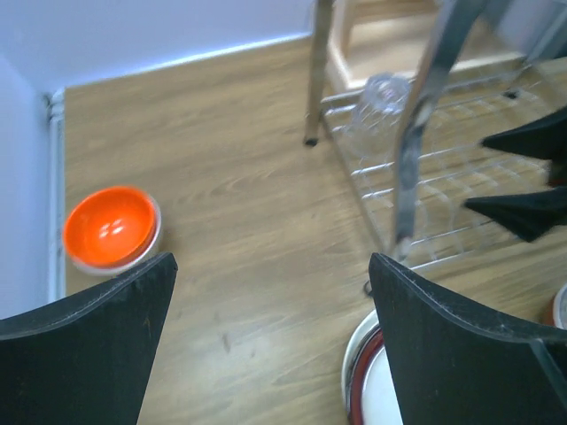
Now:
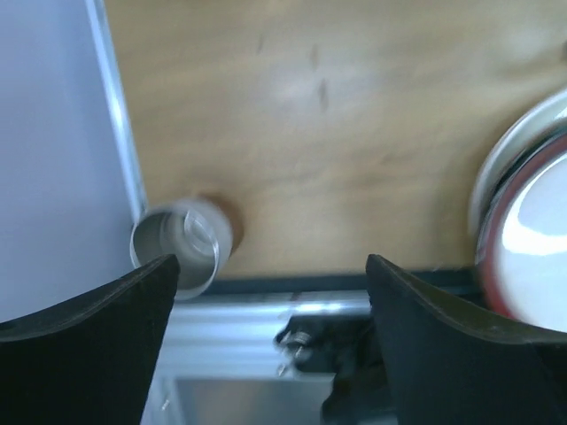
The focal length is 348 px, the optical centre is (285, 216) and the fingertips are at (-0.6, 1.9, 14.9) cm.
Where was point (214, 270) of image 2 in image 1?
out of view
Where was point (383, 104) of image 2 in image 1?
[267, 340]
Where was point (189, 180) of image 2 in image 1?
out of view
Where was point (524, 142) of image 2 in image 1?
[358, 345]
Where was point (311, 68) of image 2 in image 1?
[215, 324]
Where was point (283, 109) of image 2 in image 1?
[198, 356]
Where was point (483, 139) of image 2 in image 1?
[338, 351]
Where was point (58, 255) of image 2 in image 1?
out of view
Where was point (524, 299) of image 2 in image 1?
out of view
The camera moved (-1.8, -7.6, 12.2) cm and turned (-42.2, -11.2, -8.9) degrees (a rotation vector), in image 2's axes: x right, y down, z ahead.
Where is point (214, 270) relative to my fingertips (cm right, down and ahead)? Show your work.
Match in image 1: out of view, so can't triangulate
Depth ≈ 28.4 cm
Right of the camera = (x − centre x) × depth / focal length = (214 − 285) × 28.4 / 348 = -5.8 cm
Down from the camera = (y − centre y) × depth / focal length = (270 − 216) × 28.4 / 348 = 4.4 cm
From the fingertips = (right, down, depth) − fingertips = (-5.8, 4.4, 28.4) − (-0.6, 1.9, 14.9) = (-5.2, 2.5, 13.5) cm
Would the fingertips close on that exact spot? no
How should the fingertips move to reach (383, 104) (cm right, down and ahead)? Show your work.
Match in image 1: (267, 340)
Lens distortion: small
Without the rotation = (267, 340) rotated by (42.2, 11.2, 8.9) degrees = (340, 73)
Disparity in x = 340 − 383 = -43 px
Pixels from centre = 340 − 285 = 55 px
Depth = (focal length × move right − pixels from centre × move ahead) / disparity = (348 × (-1.8) − 55 × 12.2) / (-43) = (-626.4 − 671) / (-43) = -1297.4 / (-43) = 30.2 cm
Right of the camera ≈ 8.5 cm
Down from the camera ≈ -9.9 cm
From the fingertips = (right, down, depth) − fingertips = (8.5, -9.9, 30.2) − (-0.6, 1.9, 14.9) = (9.1, -11.8, 15.3) cm
Would the fingertips close on that exact spot? no
